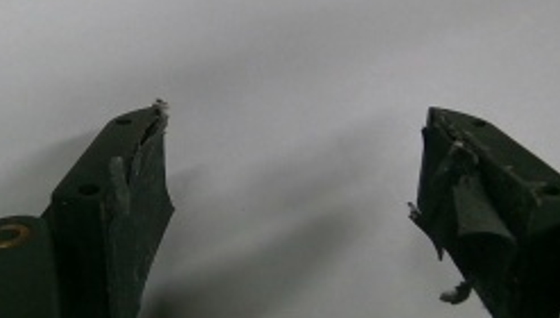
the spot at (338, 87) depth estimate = 0.140 m
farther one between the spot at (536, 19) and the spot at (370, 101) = the spot at (536, 19)
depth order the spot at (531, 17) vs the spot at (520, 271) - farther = the spot at (531, 17)
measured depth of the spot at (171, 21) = 0.133 m
